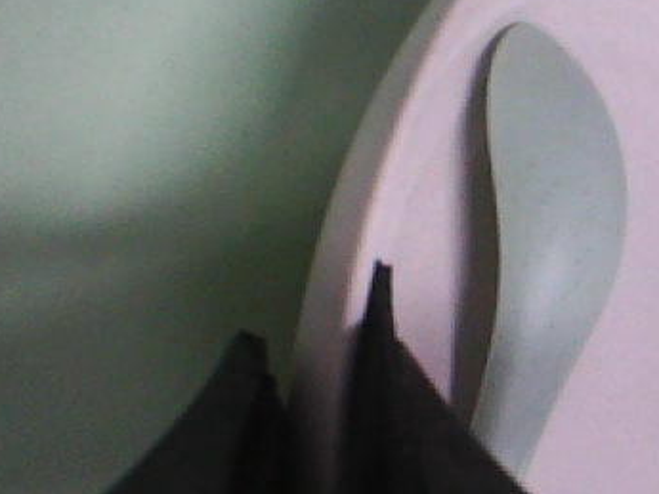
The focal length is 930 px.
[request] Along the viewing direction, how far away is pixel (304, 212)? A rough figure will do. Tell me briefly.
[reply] The depth at pixel (304, 212) is 17 cm.
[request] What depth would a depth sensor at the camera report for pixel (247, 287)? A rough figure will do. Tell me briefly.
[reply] The distance from the camera to pixel (247, 287) is 16 cm.
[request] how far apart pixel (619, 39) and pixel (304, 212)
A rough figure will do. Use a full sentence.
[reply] Taking depth into account, pixel (619, 39) and pixel (304, 212) are 9 cm apart.
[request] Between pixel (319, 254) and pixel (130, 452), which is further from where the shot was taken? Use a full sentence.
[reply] When pixel (130, 452) and pixel (319, 254) are compared by camera distance, the farther is pixel (130, 452).
